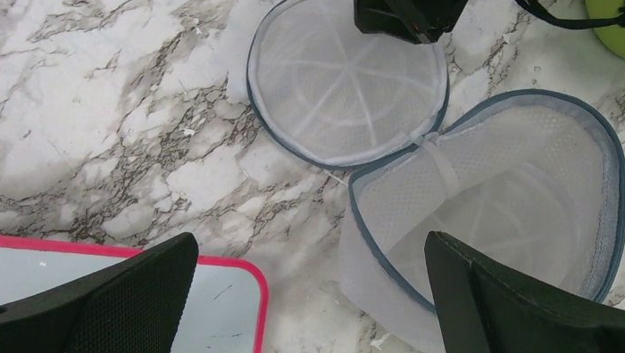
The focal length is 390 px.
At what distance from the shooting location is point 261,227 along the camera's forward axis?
0.997 ft

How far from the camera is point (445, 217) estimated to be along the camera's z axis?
0.926ft

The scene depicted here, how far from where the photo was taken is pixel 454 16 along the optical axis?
0.752 feet

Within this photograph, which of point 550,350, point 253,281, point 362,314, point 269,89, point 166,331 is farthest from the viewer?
point 269,89

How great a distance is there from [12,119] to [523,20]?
43.1 centimetres

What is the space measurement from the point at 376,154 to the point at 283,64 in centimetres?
10.6

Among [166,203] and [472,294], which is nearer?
[472,294]

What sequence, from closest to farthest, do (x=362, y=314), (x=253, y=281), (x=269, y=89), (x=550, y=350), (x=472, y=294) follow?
(x=550, y=350)
(x=472, y=294)
(x=253, y=281)
(x=362, y=314)
(x=269, y=89)

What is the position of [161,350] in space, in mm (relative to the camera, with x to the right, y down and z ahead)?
(-46, 53, 117)

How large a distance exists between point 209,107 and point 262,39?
0.234 ft

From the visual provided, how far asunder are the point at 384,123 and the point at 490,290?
0.221 m

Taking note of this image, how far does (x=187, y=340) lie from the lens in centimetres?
24.1

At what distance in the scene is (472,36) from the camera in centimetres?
32.8

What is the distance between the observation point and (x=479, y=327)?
0.096m

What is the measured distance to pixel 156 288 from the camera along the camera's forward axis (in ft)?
0.375

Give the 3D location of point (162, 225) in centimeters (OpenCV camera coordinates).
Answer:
(-11.7, 3.8, 30.4)

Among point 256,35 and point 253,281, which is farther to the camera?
point 256,35

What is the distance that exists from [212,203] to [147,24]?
16.0 cm

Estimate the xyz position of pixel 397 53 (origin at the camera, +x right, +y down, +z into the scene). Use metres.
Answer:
(0.070, -0.101, 0.319)

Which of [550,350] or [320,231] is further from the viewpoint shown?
[320,231]

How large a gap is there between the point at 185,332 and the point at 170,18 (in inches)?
9.80

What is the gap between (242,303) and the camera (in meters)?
0.259

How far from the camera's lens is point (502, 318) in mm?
84
